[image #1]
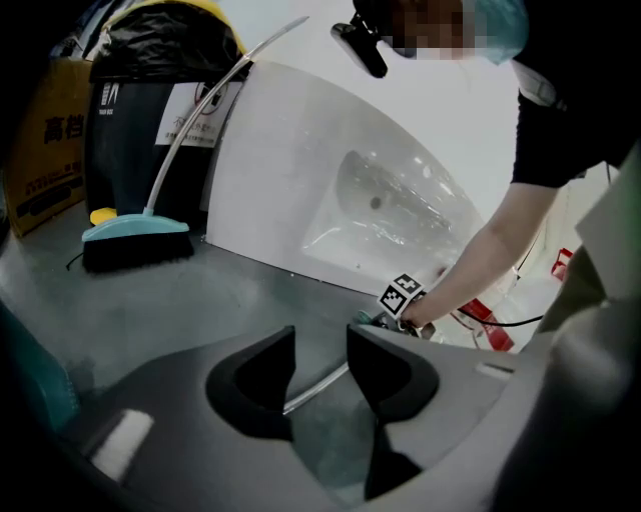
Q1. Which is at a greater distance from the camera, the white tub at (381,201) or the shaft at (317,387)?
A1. white tub

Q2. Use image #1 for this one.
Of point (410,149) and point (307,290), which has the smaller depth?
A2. point (410,149)

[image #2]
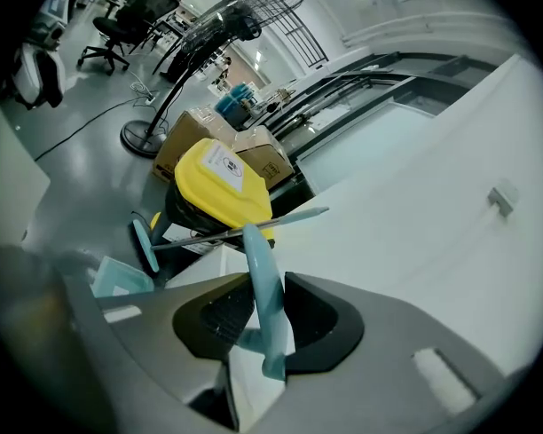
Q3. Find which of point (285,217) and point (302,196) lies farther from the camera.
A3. point (302,196)

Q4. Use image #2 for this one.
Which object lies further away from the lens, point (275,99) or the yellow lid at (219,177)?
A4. point (275,99)

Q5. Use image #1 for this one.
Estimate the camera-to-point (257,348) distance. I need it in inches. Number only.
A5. 2.4

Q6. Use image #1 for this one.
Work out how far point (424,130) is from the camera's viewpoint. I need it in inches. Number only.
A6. 10.5

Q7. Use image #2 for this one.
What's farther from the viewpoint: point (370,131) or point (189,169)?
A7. point (370,131)

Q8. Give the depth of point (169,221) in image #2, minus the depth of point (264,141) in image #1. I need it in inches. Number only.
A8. 3.5

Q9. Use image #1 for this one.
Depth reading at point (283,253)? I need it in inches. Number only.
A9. 17.1

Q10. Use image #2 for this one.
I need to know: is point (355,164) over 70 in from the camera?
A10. no

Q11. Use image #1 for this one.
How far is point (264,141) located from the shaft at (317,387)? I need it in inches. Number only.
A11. 20.1

